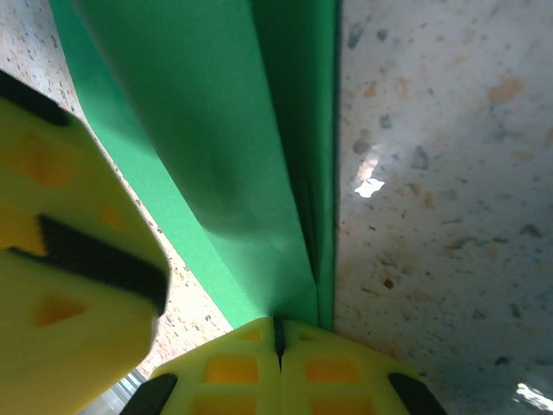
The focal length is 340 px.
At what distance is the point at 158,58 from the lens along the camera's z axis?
0.069 metres

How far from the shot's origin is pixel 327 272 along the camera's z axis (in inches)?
2.88

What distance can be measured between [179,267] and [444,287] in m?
0.088

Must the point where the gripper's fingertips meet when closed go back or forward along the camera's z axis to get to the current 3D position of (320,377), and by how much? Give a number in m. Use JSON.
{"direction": "back", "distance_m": 0.023}

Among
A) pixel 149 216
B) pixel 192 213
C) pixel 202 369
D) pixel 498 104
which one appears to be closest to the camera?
pixel 498 104

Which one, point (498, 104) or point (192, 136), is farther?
point (192, 136)

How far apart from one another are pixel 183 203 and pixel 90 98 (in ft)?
0.155

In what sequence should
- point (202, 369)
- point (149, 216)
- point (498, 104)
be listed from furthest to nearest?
point (149, 216), point (202, 369), point (498, 104)

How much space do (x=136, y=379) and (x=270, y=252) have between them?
218 mm

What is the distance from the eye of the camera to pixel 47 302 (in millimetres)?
42

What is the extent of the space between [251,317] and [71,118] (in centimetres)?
6.6

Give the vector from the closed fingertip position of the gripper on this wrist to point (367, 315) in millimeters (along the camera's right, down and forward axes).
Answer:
(18, -12, -20)

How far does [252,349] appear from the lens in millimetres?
72

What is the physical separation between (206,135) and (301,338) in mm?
50

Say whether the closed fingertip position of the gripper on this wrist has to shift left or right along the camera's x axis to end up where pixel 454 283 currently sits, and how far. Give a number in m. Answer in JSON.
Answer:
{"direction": "right", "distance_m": 0.028}

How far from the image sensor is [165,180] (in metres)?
0.093

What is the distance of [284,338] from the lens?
0.251ft

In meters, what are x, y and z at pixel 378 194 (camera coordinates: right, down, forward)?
(0.017, -0.003, 0.059)

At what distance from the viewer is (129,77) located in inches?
3.12

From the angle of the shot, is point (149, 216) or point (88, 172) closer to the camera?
point (88, 172)

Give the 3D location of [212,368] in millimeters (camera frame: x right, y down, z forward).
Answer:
(-13, 32, 68)

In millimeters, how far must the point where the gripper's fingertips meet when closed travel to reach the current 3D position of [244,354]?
24

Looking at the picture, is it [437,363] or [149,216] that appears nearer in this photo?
[437,363]

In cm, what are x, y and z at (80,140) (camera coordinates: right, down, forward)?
(-3.7, -1.3, 6.4)

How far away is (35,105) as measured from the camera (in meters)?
0.062

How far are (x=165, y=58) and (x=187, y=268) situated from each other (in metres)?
0.069

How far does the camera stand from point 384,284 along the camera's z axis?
0.217 ft
